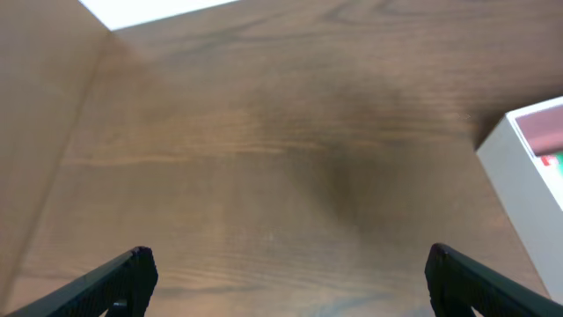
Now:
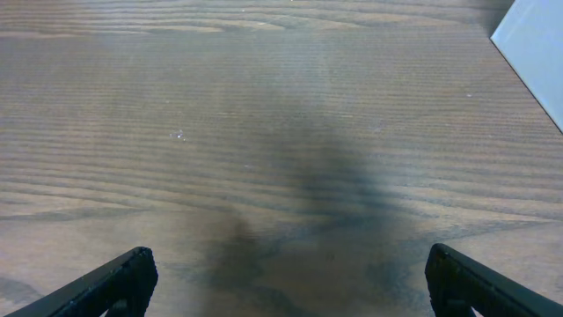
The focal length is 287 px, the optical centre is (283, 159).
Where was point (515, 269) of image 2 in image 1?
out of view
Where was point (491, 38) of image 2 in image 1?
[476, 153]
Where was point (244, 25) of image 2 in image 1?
[300, 146]
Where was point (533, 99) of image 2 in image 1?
[502, 207]
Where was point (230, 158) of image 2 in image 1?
[303, 254]
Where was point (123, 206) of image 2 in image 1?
[247, 284]
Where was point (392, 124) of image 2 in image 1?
[403, 228]
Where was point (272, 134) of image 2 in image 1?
[327, 236]
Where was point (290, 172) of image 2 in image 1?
[340, 263]
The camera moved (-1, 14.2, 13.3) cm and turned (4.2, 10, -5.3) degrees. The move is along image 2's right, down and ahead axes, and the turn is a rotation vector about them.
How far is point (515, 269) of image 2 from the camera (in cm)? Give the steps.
Match in image 1: out of view, so can't triangulate
Depth ≈ 16.1 cm
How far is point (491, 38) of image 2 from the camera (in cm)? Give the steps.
Match in image 1: (476, 153)
Lens distortion: small
With the camera's turn undone = (476, 153) rotated by (-4.2, -10, 5.3) degrees = (410, 188)
Disparity in y = 188 − 38 = 150 px
Pixels from centre = 188 − 159 = 29 px
Depth = (focal length × move down − pixels from centre × move ahead) / disparity = (287 × 14.2 − 29 × 13.3) / 150 = (4075.4 − 385.7) / 150 = 3689.7 / 150 = 24.6 cm
